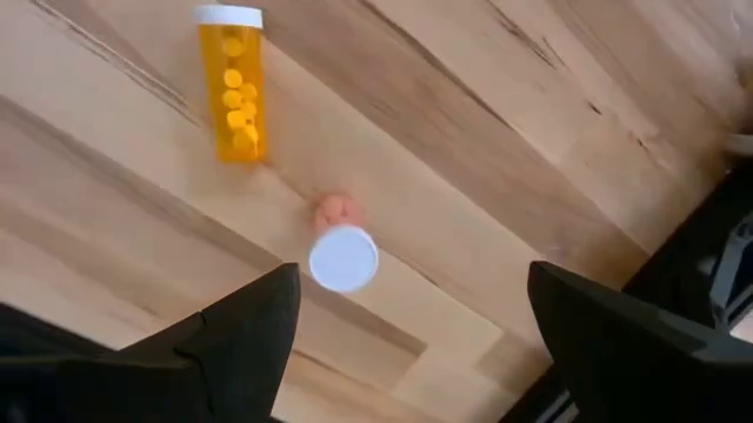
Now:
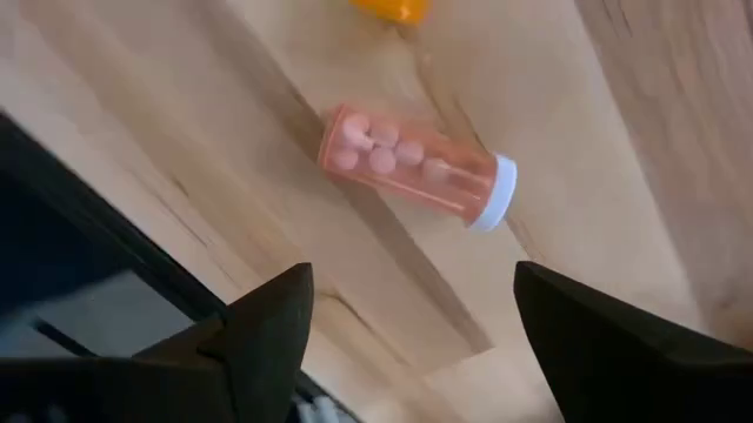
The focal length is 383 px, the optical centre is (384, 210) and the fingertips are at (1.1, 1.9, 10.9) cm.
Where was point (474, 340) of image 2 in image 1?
[411, 347]
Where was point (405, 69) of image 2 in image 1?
[275, 183]
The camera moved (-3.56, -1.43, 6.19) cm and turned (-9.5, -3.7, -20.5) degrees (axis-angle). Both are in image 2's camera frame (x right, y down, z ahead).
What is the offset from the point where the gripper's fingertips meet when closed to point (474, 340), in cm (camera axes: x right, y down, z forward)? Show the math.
In image 1: (411, 347)
Lens distortion: small
Corrected for the turn = (411, 347) rotated by (9.5, 3.7, 20.5) degrees = (397, 285)
Disparity in x = 397 − 474 = -77 px
Pixels from centre = 397 − 384 = 13 px
Depth = (focal length × move right − pixels from centre × move ahead) ÷ disparity = (383 × (-3.56) − 13 × 6.19) ÷ (-77) = (-1363.48 − 80.47) ÷ (-77) = -1443.95 ÷ (-77) = 18.8 cm
Right of the camera = (x − centre x) × depth ÷ focal length = (474 − 384) × 18.8 ÷ 383 = 4.4 cm
Down from the camera = (y − centre y) × depth ÷ focal length = (340 − 210) × 18.8 ÷ 383 = 6.4 cm
From the fingertips = (right, down, depth) − fingertips = (4.4, 6.4, 18.8) − (1.1, 1.9, 10.9) = (3.3, 4.5, 7.9) cm
Would closing now pinch that exact spot? no
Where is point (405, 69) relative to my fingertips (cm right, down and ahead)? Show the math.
In image 1: (275, 183)
Lens distortion: small
Corrected for the turn = (275, 183) rotated by (9.5, 3.7, 20.5) degrees = (326, 87)
Disparity in x = 326 − 405 = -79 px
Pixels from centre = 326 − 384 = -58 px
Depth = (focal length × move right − pixels from centre × move ahead) ÷ disparity = (383 × (-3.56) − (-58) × 6.19) ÷ (-79) = (-1363.48 − (-359.02)) ÷ (-79) = -1004.46 ÷ (-79) = 12.7 cm
Right of the camera = (x − centre x) × depth ÷ focal length = (405 − 384) × 12.7 ÷ 383 = 0.7 cm
Down from the camera = (y − centre y) × depth ÷ focal length = (69 − 210) × 12.7 ÷ 383 = -4.7 cm
From the fingertips = (right, down, depth) − fingertips = (0.7, -4.7, 12.7) − (1.1, 1.9, 10.9) = (-0.4, -6.6, 1.8) cm
Would closing now pinch that exact spot? no
